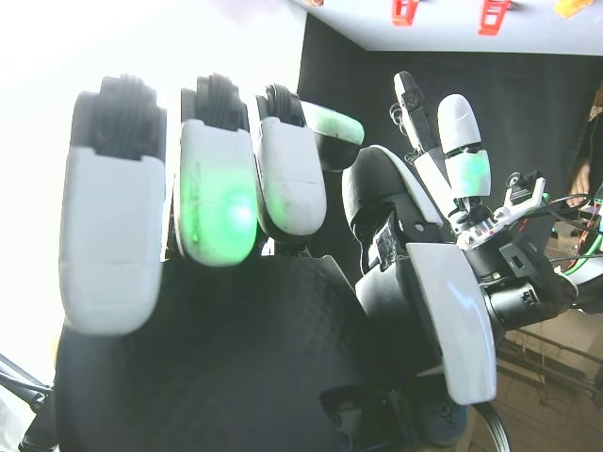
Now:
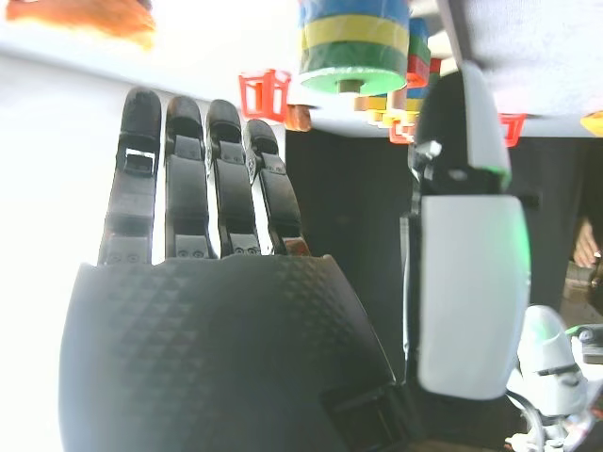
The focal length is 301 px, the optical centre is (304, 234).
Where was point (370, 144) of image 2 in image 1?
[381, 58]
